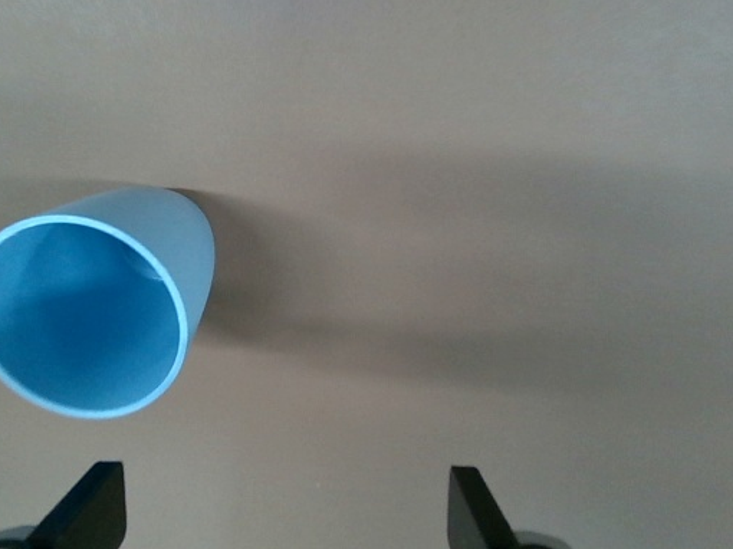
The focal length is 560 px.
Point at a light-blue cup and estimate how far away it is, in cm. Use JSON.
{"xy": [86, 293], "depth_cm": 25.9}
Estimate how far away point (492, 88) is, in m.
0.266
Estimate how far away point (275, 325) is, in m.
0.310
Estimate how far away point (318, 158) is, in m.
0.278
